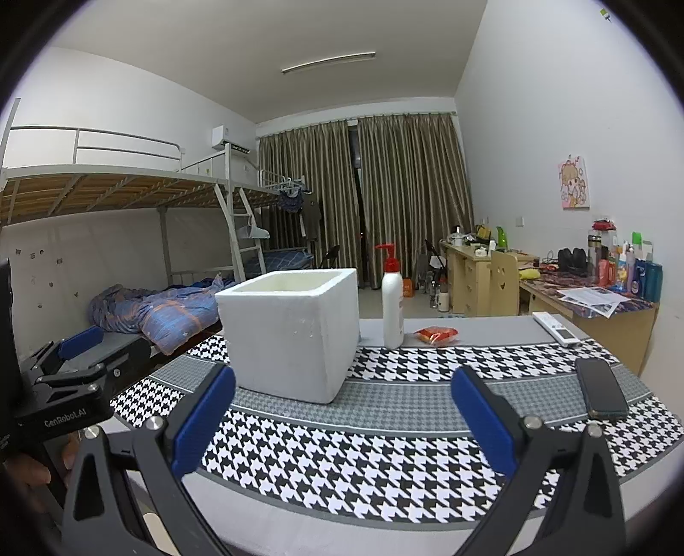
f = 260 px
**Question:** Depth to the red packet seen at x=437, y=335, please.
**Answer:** Estimated at 48.8 cm.

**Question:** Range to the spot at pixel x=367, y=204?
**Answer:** Somewhere near 380.9 cm.

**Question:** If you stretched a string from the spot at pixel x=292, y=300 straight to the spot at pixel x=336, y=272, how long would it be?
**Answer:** Looks like 16.4 cm.

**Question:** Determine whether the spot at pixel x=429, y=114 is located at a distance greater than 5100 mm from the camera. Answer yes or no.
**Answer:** no

